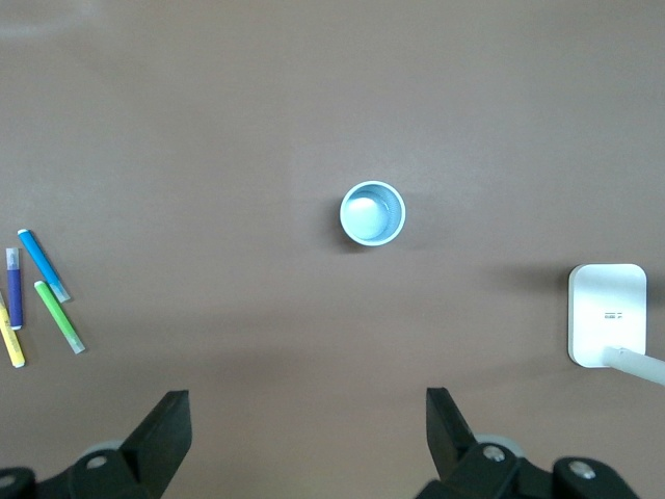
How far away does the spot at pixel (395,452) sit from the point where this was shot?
About 26.3 in.
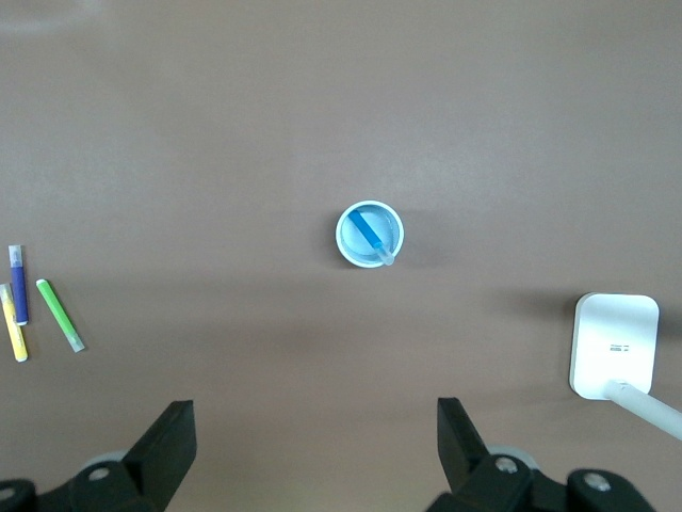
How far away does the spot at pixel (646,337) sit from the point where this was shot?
About 24.8 in.
